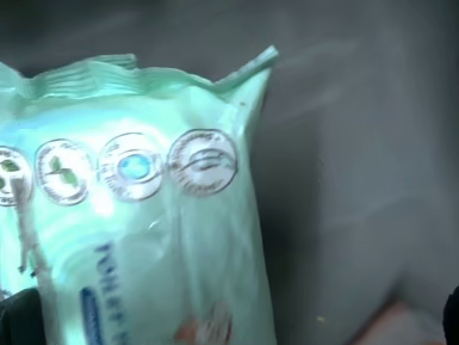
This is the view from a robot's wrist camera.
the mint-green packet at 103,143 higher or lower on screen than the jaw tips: higher
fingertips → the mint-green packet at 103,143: 52 millimetres
